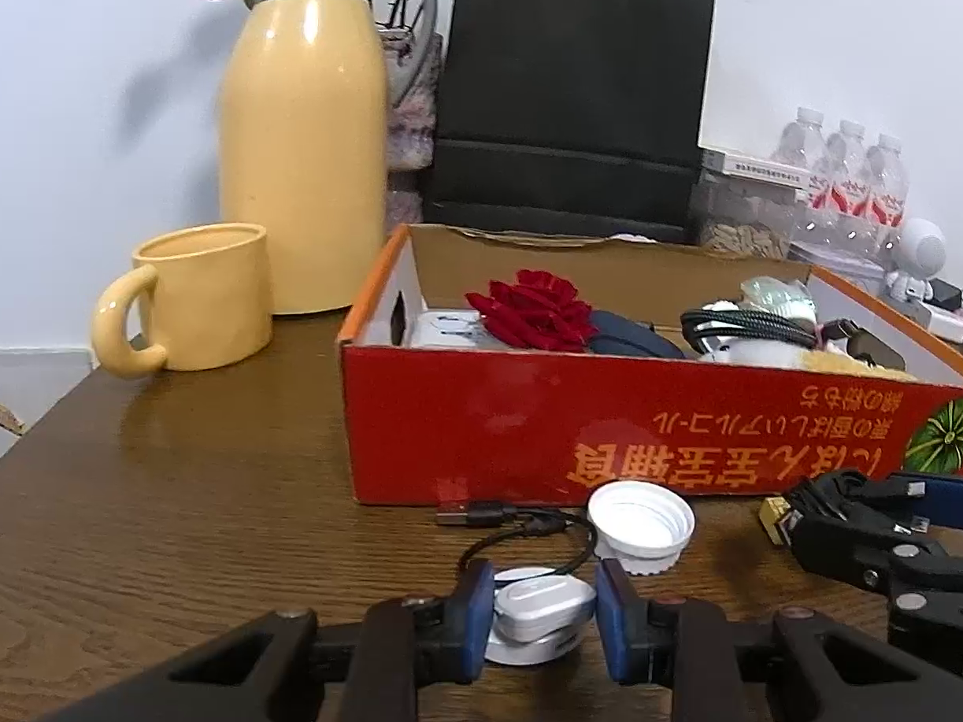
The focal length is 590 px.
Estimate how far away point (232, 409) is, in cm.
28.8
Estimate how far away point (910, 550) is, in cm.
12.6
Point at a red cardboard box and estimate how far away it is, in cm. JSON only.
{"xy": [511, 435], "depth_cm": 21.9}
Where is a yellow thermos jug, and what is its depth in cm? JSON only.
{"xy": [301, 127], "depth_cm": 34.5}
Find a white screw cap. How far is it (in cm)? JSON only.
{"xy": [640, 521], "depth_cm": 21.8}
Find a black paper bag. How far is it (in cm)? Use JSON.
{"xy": [572, 96], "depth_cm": 49.1}
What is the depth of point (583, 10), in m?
0.448
